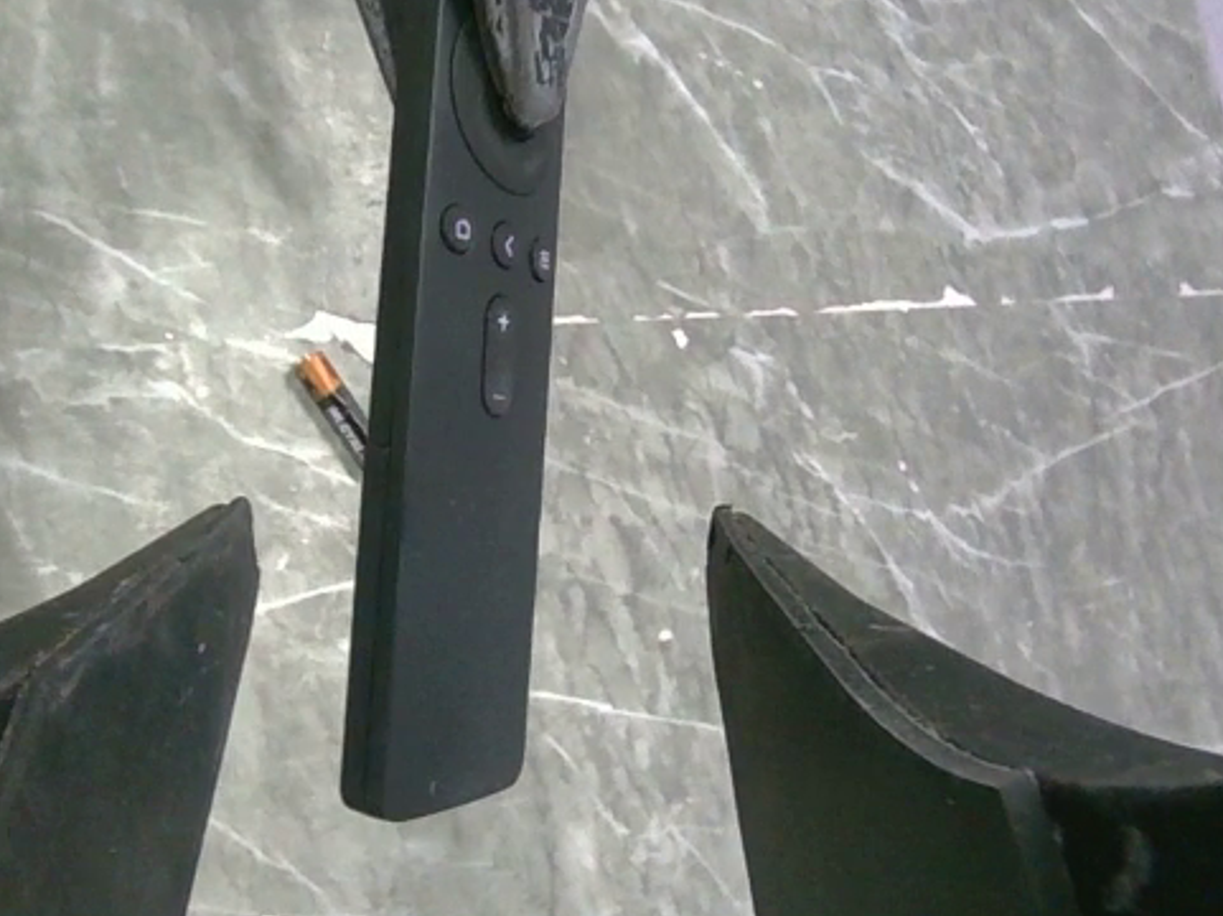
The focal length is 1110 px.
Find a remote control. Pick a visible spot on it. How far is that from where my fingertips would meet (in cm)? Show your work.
Where the fingertips would meet: at (475, 533), depth ≈ 14.9 cm
Remote control: at (433, 744), depth ≈ 16.9 cm
Ahead = object depth - fingertip depth = 16.9 - 14.9 = 2.0 cm
Right of the fingertips ≈ -0.7 cm
Down from the fingertips ≈ 3.5 cm
Total distance = sqrt(ahead^2 + right^2 + down^2) = sqrt(2.0^2 + (-0.7)^2 + 3.5^2) = 4.1 cm
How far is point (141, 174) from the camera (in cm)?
33.4
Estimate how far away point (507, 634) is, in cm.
18.3
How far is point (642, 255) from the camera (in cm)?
42.2
